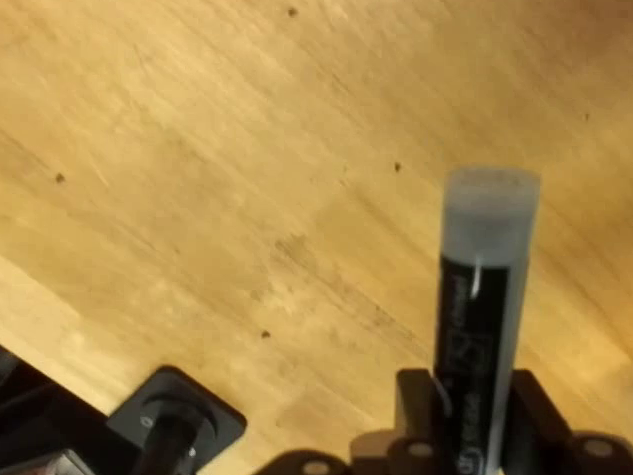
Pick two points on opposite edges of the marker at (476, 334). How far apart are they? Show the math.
Actual size ≈ 1.6 cm
Opposite edges: (437, 328), (516, 340)
Size in pixels = √((516 - 437)² + (340 - 328)²) = 80 px
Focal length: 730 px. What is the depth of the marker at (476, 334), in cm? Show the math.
Depth = focal length · actual size / size in pixels = 730 · 1.6 / 80 = 14.6 cm
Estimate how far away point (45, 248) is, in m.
0.455
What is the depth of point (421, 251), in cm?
40.8
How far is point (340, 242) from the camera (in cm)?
41.4
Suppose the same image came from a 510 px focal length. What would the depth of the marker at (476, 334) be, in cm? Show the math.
Depth = focal length · actual size / size in pixels = 510 · 1.6 / 80 = 10.2 cm
